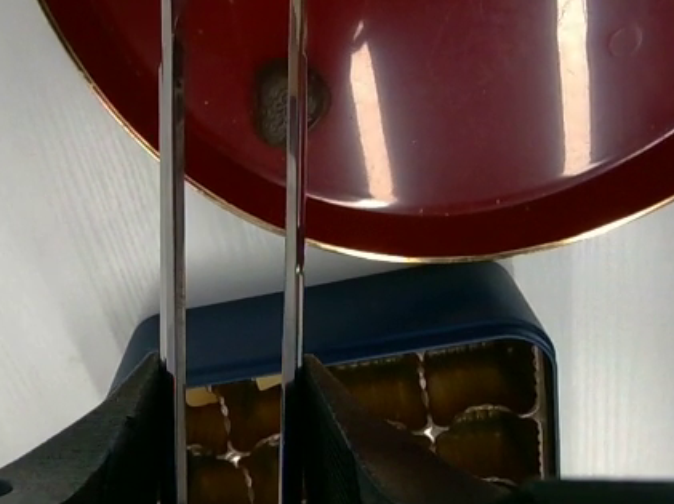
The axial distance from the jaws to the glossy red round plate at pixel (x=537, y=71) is 5 in.
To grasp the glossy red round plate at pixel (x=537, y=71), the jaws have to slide right.
